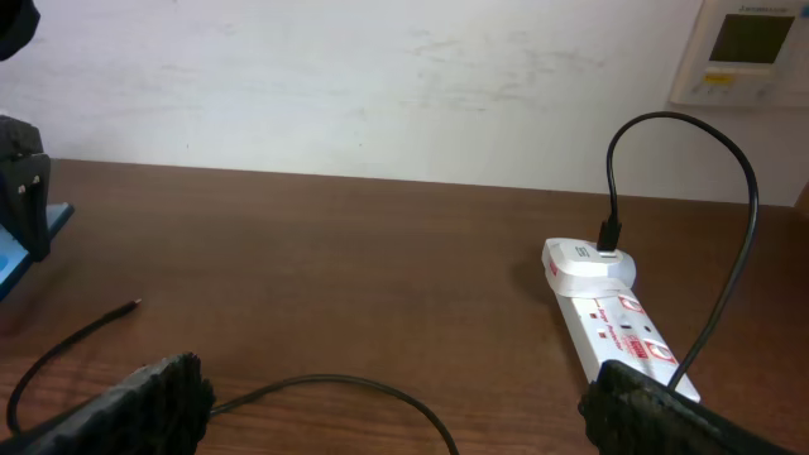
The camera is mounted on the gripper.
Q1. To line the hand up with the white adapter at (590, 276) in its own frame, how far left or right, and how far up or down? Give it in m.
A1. 0.159 metres to the right and 0.111 metres down

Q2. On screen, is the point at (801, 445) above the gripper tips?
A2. no

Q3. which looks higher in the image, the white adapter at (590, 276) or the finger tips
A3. the white adapter at (590, 276)

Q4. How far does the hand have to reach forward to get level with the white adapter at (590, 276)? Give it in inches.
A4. ~8.9 inches

